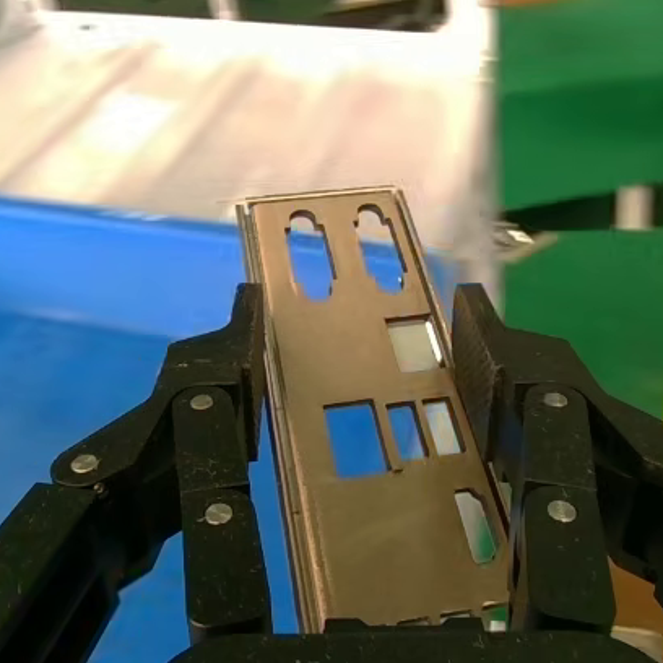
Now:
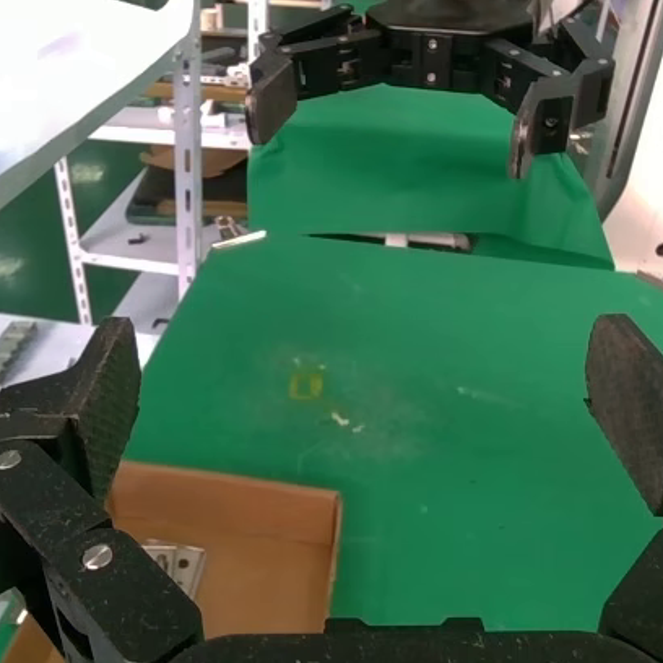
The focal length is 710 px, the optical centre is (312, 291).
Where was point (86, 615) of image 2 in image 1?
on the gripper
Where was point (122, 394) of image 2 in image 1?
on the gripper
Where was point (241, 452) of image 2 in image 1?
hidden
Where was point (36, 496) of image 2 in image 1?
on the gripper
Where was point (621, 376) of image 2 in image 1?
on the gripper
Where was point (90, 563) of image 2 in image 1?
on the gripper
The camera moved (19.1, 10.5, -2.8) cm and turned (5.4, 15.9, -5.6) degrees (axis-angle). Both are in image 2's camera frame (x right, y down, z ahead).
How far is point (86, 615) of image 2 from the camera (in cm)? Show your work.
Match in image 1: it moves with the camera, so can't triangulate
Estimated depth ≈ 7.8 cm
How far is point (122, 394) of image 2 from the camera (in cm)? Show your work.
Match in image 1: it moves with the camera, so can't triangulate
Estimated depth ≈ 13.8 cm
